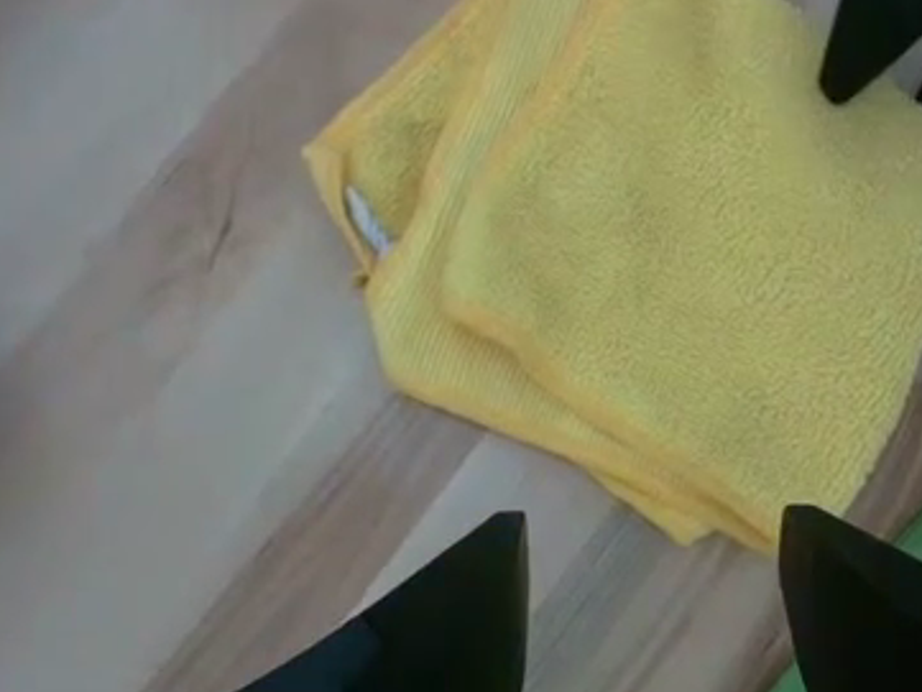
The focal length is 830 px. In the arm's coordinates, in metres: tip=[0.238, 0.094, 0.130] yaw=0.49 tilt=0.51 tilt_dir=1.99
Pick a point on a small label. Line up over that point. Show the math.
Small label: pixel (363, 223)
Spot straight below the gripper: (594, 539)
Offset right in the picture: about -0.070 m
Offset up in the picture: about 0.096 m
Picture right, in the arm's axes = (cos(yaw), sin(yaw)) = (cos(0.49), sin(0.49)) = (0.882, 0.471)
Picture up, in the arm's axes = (-sin(yaw), cos(yaw)) = (-0.471, 0.882)
Move = offset right * picture right + offset up * picture up = -0.070 * (0.882, 0.471) + 0.096 * (-0.471, 0.882) = (-0.107, 0.052) m
Goal = tip + move = (0.238, 0.094) + (-0.107, 0.052) = (0.131, 0.146) m
Length of the move = sqrt((-0.107)^2 + 0.052^2) = 0.119 m
Lined up before moving (within 0.02 m)? 0.119 >= 0.02, so no
